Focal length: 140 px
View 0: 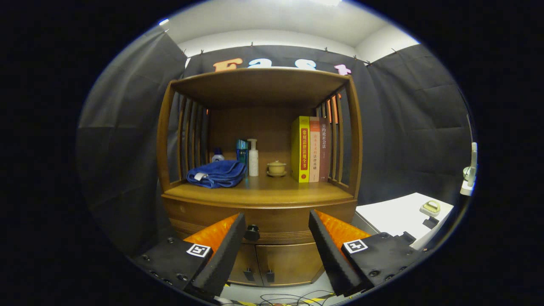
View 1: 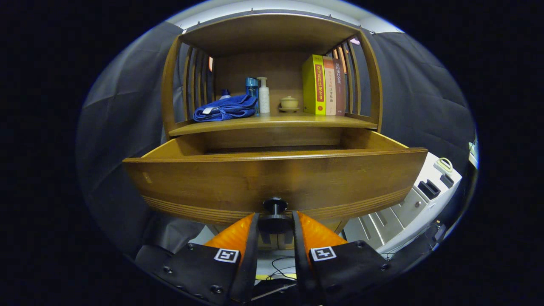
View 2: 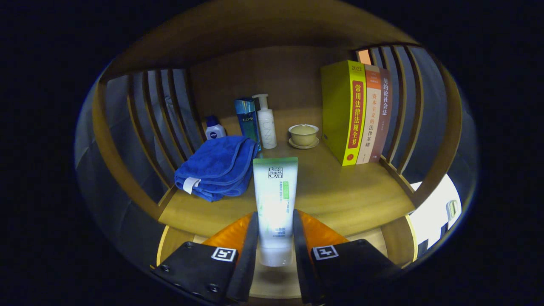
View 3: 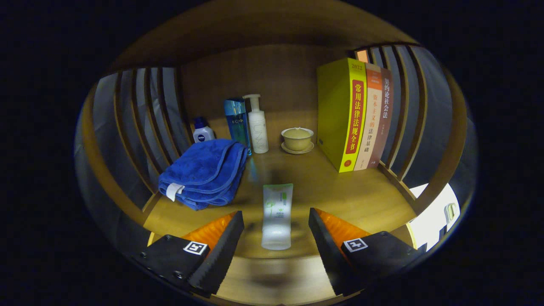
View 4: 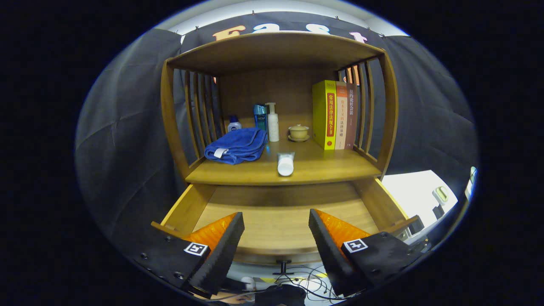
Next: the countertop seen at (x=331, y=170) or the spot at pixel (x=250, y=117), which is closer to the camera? When the countertop seen at (x=331, y=170) and the spot at pixel (x=250, y=117) are compared by distance to the camera, the closer is the countertop seen at (x=331, y=170).
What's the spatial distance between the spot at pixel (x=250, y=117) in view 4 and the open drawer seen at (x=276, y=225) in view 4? distance from the spot at pixel (x=250, y=117) in view 4 to the open drawer seen at (x=276, y=225) in view 4 is roughly 0.53 m
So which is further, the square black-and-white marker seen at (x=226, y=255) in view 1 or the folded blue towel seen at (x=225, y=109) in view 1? Of the square black-and-white marker seen at (x=226, y=255) in view 1 and the folded blue towel seen at (x=225, y=109) in view 1, the one farther from the camera is the folded blue towel.
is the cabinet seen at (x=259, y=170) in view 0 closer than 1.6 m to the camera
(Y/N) Y
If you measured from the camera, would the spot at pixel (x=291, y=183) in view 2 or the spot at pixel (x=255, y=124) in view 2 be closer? The nearer to the camera, of the spot at pixel (x=291, y=183) in view 2 and the spot at pixel (x=255, y=124) in view 2, is the spot at pixel (x=291, y=183) in view 2.
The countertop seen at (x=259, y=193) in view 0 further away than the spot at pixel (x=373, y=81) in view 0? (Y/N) N
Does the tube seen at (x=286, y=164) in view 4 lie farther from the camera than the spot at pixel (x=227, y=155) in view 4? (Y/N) N
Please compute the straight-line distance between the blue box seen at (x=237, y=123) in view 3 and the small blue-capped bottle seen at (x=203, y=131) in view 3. The small blue-capped bottle seen at (x=203, y=131) in view 3 lies at a distance from the blue box seen at (x=237, y=123) in view 3 of about 0.13 m.
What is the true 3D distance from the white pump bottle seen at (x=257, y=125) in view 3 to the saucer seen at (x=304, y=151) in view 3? The distance separating the white pump bottle seen at (x=257, y=125) in view 3 and the saucer seen at (x=304, y=151) in view 3 is roughly 0.15 m.
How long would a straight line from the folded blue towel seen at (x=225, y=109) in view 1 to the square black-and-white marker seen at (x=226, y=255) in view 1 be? In the real scene, the folded blue towel seen at (x=225, y=109) in view 1 and the square black-and-white marker seen at (x=226, y=255) in view 1 are separated by 0.40 m, point to point.
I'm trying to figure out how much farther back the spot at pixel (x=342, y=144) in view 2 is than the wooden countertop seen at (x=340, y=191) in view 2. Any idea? Seen from the camera, the spot at pixel (x=342, y=144) in view 2 lies further off than the wooden countertop seen at (x=340, y=191) in view 2 by about 0.06 m.
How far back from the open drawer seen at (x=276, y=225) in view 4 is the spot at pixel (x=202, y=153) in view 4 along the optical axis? Depth-wise, the spot at pixel (x=202, y=153) in view 4 exceeds the open drawer seen at (x=276, y=225) in view 4 by 0.12 m.
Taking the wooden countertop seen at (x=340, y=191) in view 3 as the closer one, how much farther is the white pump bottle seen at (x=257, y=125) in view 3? The white pump bottle seen at (x=257, y=125) in view 3 sits deeper in the scene than the wooden countertop seen at (x=340, y=191) in view 3, by 0.12 m.
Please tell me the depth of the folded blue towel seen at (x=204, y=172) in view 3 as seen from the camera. The folded blue towel seen at (x=204, y=172) in view 3 appears at a camera distance of 0.24 m.
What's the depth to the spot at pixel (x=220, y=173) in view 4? The spot at pixel (x=220, y=173) in view 4 sits 0.38 m from the camera.
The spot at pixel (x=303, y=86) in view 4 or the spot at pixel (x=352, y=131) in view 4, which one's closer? Of the spot at pixel (x=352, y=131) in view 4 and the spot at pixel (x=303, y=86) in view 4, the one in front from the camera's view is the spot at pixel (x=352, y=131) in view 4.
